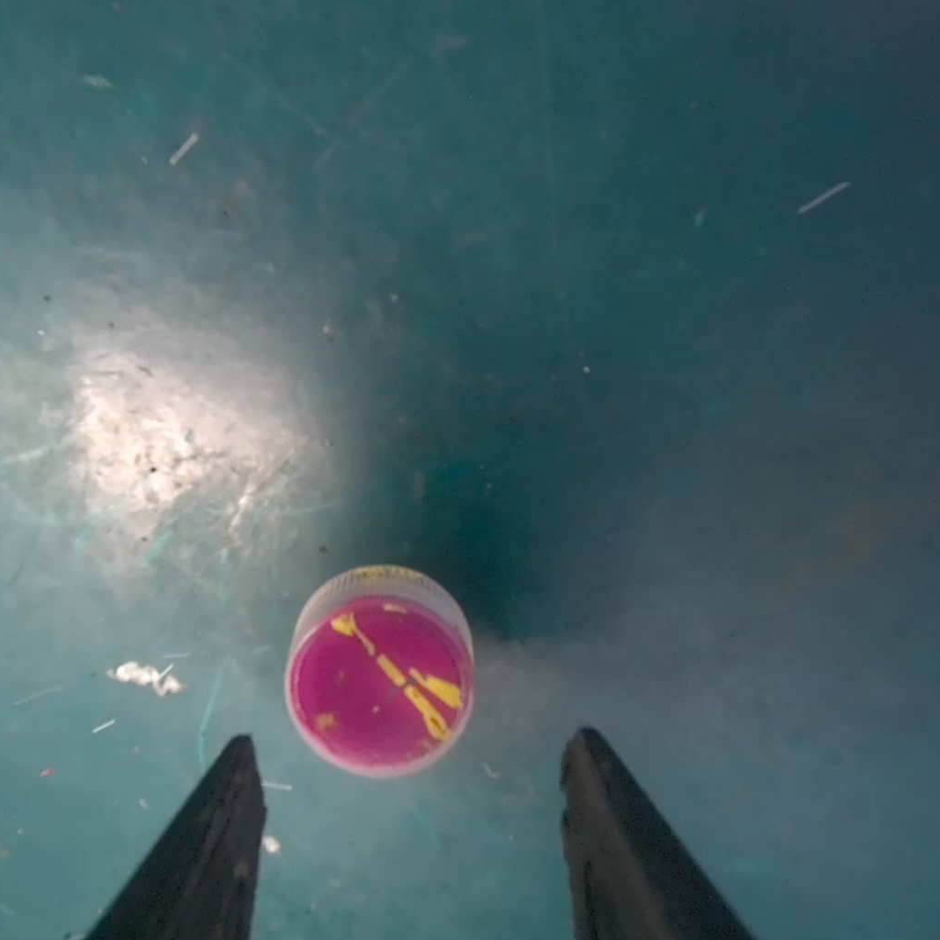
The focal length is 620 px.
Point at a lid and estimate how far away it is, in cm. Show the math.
Pixel: (384, 665)
Opposite edges: (324, 756), (438, 618)
Apparent size = √((438 - 324)² + (756 - 618)²) = 179 px
True size ≈ 2.6 cm
Depth = focal length × true size / apparent size = 620 × 2.6 / 179 = 9.0 cm
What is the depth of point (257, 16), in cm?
9.4
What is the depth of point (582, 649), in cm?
11.7
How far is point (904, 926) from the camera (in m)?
0.130
